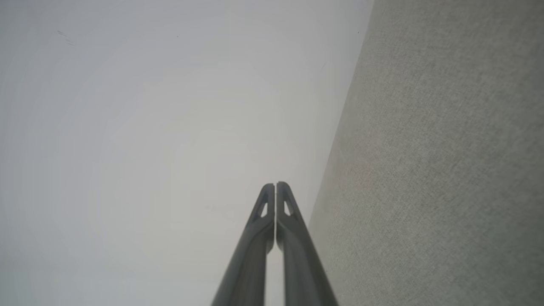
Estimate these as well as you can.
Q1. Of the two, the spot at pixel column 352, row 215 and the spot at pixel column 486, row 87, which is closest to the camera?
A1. The spot at pixel column 486, row 87.

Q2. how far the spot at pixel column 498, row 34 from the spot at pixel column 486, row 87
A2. About 3.2 centimetres.

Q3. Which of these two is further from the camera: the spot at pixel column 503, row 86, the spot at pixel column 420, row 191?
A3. The spot at pixel column 420, row 191.

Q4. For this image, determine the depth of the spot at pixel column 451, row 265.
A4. About 14.0 centimetres.

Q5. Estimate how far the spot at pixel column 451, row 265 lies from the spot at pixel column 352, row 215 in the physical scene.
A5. About 13.8 centimetres.

